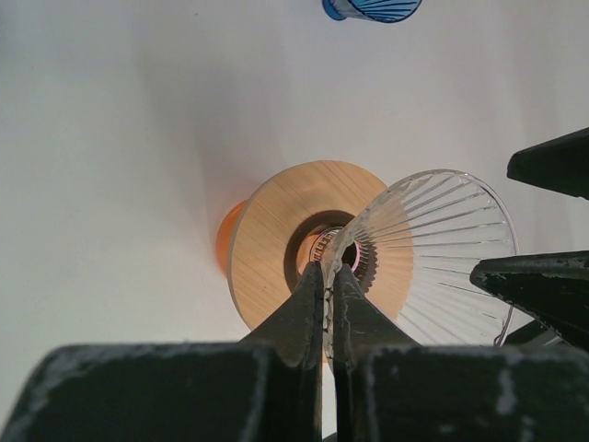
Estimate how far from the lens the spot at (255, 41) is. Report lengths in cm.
35.6
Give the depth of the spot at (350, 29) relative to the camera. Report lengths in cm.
39.1
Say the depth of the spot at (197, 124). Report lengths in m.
0.340
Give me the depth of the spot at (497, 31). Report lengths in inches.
18.3
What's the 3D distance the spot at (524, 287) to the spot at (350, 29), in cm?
33.6
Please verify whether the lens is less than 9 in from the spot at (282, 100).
nope
